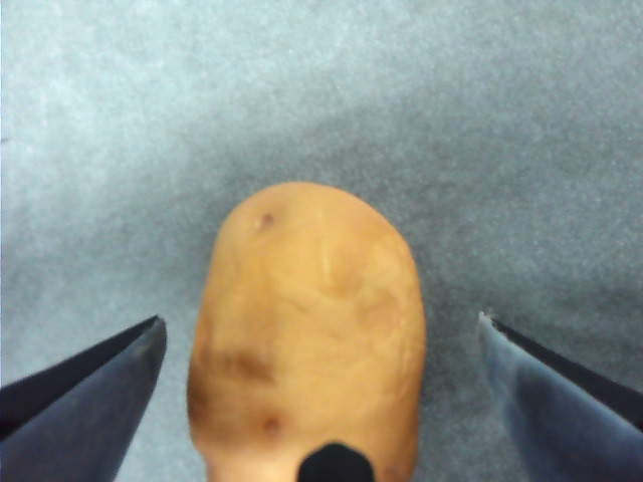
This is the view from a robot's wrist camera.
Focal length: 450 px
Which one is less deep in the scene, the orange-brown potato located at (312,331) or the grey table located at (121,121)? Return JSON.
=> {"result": "orange-brown potato"}
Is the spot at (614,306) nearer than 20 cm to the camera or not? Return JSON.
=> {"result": true}
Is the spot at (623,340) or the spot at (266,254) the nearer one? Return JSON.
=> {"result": "spot at (266,254)"}
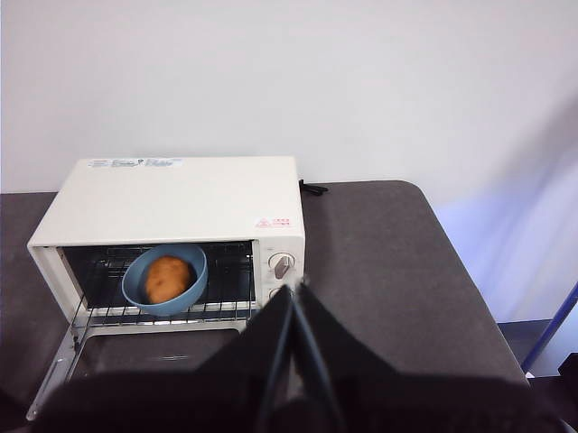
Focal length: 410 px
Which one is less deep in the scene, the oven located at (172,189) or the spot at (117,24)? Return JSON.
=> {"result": "oven located at (172,189)"}
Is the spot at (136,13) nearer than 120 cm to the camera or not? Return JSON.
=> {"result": true}
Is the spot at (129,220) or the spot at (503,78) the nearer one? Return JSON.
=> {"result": "spot at (129,220)"}
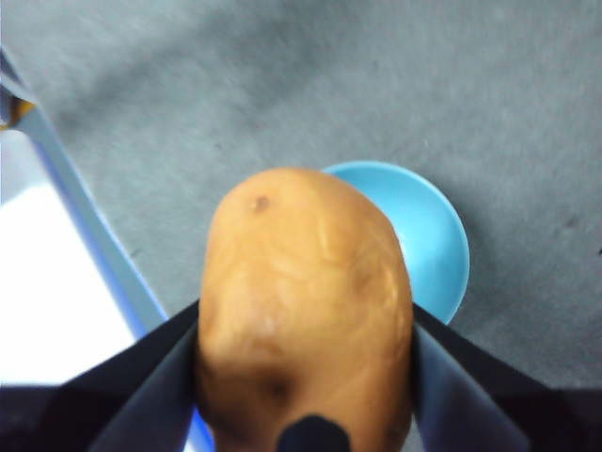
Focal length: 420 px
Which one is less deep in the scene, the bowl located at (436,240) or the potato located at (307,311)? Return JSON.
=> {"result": "potato"}
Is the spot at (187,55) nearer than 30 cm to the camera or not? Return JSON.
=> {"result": false}
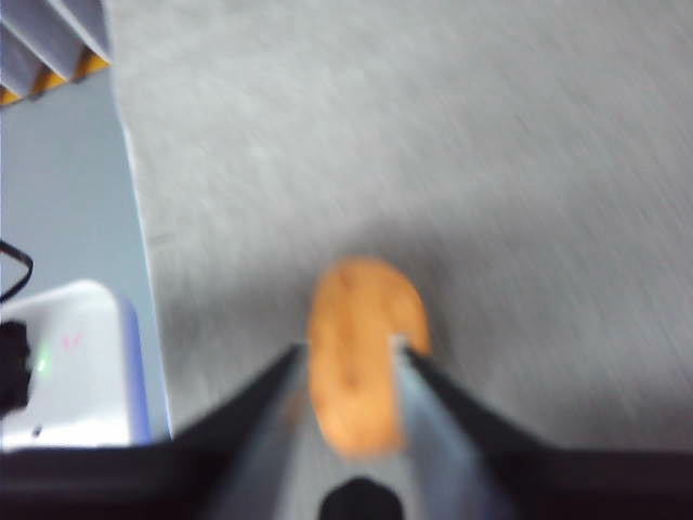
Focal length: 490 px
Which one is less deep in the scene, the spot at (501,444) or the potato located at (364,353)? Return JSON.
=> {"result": "spot at (501,444)"}
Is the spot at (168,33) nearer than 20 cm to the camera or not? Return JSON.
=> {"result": false}
